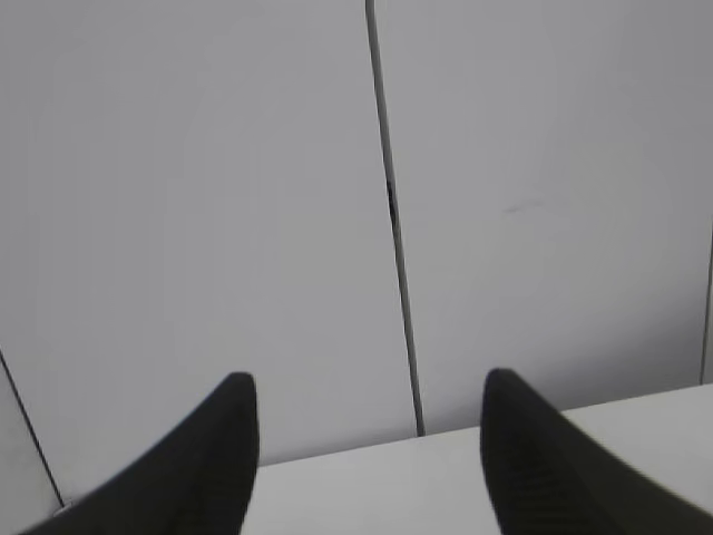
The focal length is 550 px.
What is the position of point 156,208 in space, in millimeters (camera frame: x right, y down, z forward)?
(-183, -37, 503)

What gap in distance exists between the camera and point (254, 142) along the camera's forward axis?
19.39 inches

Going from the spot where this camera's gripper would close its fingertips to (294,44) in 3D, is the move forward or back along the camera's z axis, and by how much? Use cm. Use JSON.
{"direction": "forward", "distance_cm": 34.8}

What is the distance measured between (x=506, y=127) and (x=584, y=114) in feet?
0.252

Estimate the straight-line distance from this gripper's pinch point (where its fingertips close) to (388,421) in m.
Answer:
0.521

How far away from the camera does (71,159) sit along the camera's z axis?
48.0cm

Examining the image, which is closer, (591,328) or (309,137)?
(309,137)

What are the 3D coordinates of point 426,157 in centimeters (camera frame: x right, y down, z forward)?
(6.6, -8.7, 51.7)

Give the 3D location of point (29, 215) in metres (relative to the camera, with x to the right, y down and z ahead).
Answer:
(-0.291, -0.030, 0.492)

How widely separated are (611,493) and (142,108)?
479 mm

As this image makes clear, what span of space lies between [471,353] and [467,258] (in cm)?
11.4

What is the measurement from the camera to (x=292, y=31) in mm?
465

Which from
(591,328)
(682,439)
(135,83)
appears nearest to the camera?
(135,83)

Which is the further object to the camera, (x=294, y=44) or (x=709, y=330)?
(x=709, y=330)

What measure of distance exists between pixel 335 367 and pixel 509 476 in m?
0.492

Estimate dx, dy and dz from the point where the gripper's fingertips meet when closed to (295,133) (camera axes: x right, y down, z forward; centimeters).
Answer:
(-5.7, -13.6, 37.4)

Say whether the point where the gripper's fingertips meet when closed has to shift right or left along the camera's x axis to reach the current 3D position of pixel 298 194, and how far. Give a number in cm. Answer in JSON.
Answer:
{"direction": "left", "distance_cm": 5.7}

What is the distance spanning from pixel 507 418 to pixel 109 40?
1.524ft

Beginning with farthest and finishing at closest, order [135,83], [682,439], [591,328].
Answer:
[591,328], [682,439], [135,83]

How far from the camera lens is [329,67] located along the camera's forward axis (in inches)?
18.83

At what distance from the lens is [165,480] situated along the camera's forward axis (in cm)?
7.8

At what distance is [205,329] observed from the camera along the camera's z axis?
55.0 centimetres

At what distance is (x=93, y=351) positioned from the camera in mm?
543

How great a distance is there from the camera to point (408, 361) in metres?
0.595

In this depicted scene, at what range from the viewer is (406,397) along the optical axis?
607mm

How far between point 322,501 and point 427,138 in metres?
0.359

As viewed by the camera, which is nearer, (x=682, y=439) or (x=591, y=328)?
(x=682, y=439)
